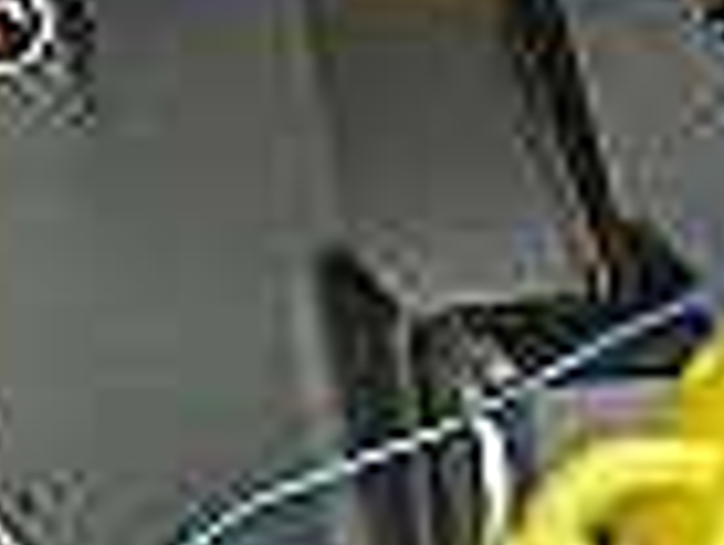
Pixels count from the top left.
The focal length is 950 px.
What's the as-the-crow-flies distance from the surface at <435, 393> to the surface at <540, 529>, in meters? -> 0.311 meters
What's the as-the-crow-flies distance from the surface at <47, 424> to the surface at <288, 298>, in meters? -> 0.127 meters
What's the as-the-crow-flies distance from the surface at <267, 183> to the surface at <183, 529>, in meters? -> 0.175 meters
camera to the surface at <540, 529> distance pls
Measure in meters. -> 0.129 meters
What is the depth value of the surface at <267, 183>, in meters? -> 0.497 meters
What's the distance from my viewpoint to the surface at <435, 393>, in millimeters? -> 439 millimeters
